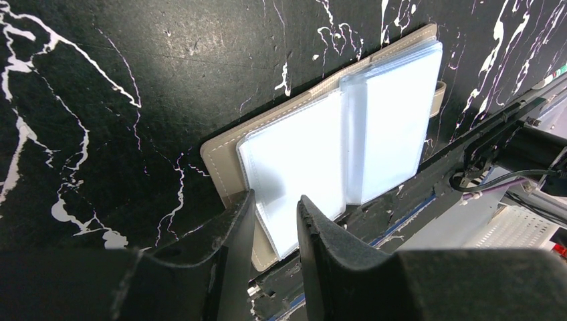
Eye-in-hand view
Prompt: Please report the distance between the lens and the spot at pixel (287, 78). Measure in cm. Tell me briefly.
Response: 13.2 cm from the camera.

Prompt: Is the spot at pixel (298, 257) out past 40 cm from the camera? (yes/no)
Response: no

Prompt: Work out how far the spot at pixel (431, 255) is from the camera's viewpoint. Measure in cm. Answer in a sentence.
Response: The depth is 3.3 cm.

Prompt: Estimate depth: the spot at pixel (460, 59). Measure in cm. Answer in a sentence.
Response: The camera is 22.0 cm from the spot at pixel (460, 59).

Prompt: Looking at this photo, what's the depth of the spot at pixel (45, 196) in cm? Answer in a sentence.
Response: It's about 9.7 cm away.

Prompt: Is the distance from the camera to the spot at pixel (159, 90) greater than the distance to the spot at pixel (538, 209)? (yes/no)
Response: no

